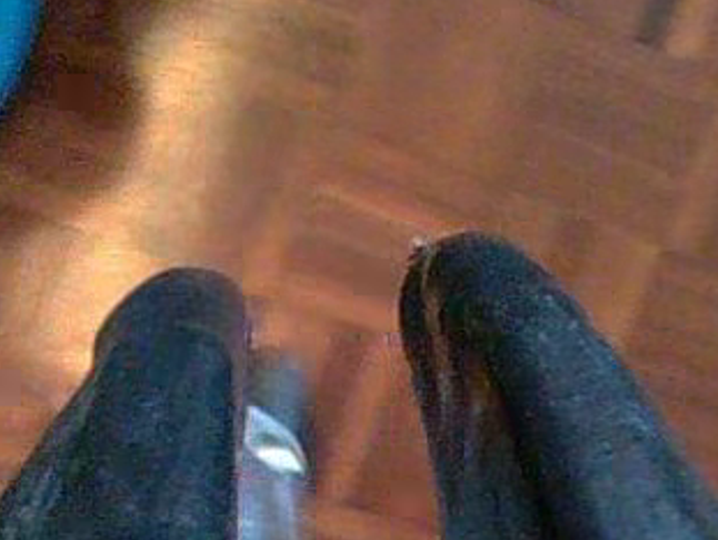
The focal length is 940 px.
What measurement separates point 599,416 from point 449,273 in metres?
0.026

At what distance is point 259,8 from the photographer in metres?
0.671

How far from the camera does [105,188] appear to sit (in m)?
0.664

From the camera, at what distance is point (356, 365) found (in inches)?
26.60

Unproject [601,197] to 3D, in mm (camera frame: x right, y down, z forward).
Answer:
(175, -52, 693)

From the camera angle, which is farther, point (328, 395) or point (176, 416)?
point (328, 395)

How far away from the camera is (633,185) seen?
2.281ft

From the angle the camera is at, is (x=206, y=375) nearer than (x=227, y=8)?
Yes

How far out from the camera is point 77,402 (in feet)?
0.218

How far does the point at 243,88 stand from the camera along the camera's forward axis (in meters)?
0.670

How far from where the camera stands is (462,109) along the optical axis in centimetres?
68.3

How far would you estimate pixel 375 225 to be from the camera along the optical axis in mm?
676

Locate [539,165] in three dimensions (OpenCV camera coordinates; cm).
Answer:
(12.9, -7.5, 68.9)

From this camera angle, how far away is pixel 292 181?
2.207 feet

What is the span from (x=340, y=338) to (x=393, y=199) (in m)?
0.107

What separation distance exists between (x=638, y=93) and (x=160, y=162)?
35.0cm

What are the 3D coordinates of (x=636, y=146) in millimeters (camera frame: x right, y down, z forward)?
(200, -89, 695)

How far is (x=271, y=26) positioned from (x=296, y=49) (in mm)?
24

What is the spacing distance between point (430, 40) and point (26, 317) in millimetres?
354

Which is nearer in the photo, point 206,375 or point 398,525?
point 206,375
